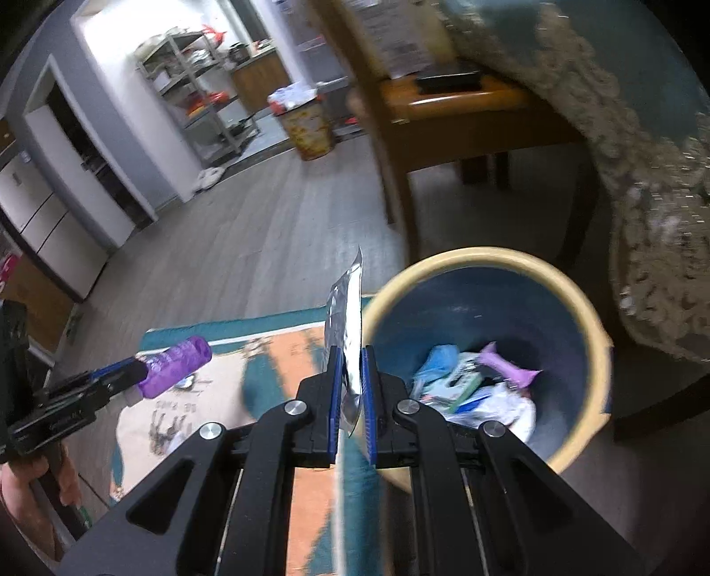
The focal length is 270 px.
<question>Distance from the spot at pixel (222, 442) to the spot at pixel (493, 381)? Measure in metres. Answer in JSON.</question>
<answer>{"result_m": 0.397}</answer>
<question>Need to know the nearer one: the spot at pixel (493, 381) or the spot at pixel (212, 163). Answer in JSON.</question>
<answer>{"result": "spot at pixel (493, 381)"}</answer>
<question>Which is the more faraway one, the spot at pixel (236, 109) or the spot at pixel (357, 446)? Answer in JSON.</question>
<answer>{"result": "spot at pixel (236, 109)"}</answer>
